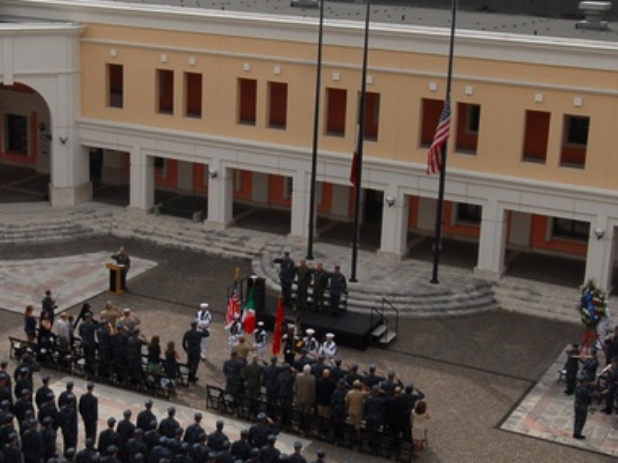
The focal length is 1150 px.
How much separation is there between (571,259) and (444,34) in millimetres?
7280

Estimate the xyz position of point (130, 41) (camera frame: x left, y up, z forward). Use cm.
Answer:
(520, 555, 3309)

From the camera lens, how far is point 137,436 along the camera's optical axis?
739 inches

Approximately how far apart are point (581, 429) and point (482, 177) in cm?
920

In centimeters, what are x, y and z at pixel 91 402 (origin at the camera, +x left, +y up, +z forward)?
(394, -310, 2055)

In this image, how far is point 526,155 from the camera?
29.8 m

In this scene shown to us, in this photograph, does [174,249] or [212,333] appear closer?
[212,333]

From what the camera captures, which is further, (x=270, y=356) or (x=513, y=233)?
(x=513, y=233)

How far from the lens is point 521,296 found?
95.6ft

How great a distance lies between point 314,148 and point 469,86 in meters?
4.36

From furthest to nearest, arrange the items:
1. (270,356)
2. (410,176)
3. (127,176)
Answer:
(127,176), (410,176), (270,356)

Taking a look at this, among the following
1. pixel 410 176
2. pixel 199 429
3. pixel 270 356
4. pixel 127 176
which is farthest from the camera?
pixel 127 176

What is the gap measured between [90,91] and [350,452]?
55.5ft

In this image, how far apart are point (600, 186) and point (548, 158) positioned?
4.65 feet

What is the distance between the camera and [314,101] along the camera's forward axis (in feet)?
100

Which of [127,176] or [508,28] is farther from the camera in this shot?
[127,176]

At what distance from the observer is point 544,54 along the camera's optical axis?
93.4 ft

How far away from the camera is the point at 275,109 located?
106ft

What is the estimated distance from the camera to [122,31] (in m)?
33.2

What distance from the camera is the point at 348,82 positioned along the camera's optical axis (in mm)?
30727

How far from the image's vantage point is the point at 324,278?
2667cm

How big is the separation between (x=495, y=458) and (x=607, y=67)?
11222 mm

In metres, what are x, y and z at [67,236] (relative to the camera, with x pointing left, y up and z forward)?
(6.96, -0.14, 32.56)
